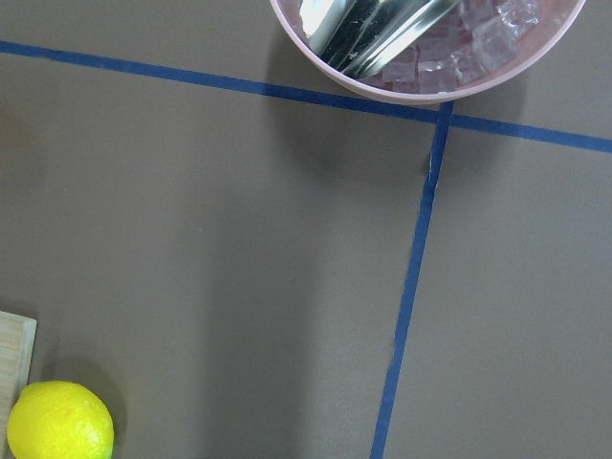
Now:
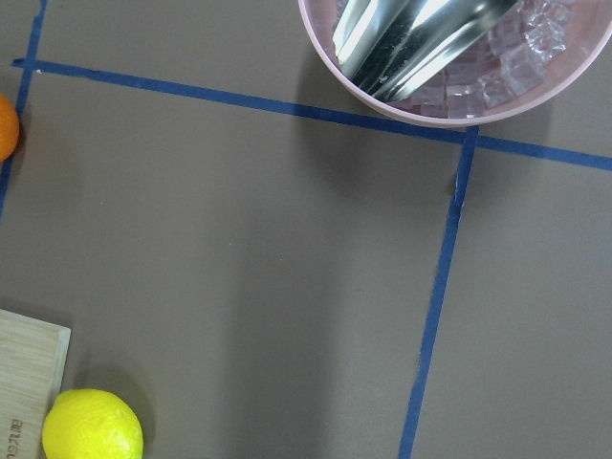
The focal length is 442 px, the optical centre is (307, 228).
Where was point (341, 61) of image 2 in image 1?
[309, 36]
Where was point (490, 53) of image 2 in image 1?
[462, 28]
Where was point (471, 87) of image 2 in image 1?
[443, 63]
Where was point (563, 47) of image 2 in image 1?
[536, 20]
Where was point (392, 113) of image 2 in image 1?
[363, 90]
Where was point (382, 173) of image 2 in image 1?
[355, 154]
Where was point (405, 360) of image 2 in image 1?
[381, 343]
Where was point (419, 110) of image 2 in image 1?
[391, 87]
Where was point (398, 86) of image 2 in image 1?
[368, 61]
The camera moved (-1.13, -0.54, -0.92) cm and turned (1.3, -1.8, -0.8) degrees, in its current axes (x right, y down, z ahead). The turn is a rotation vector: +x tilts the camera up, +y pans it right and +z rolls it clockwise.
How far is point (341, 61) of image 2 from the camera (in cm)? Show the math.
Match in image 1: (309, 36)
Lens distortion: small
Corrected for the turn = (309, 36) rotated by (-1.3, 1.8, 0.8) degrees = (325, 48)
Parallax in x = 325 − 341 = -16 px
Pixels from centre = 325 − 307 = 18 px
Depth = (focal length × move right − pixels from centre × move ahead) / parallax = (442 × (-1.13) − 18 × (-0.92)) / (-16) = (-499.46 − (-16.56)) / (-16) = -482.9 / (-16) = 30.2 cm
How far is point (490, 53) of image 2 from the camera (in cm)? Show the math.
Match in image 1: (462, 28)
Lens distortion: small
Corrected for the turn = (462, 28) rotated by (-1.3, 1.8, 0.8) degrees = (479, 40)
Parallax in y = 40 − 53 = -13 px
Pixels from centre = 40 − 228 = -188 px
Depth = (focal length × move down − pixels from centre × move ahead) / parallax = (442 × (-0.54) − (-188) × (-0.92)) / (-13) = (-238.68 − 172.96) / (-13) = -411.64 / (-13) = 31.7 cm
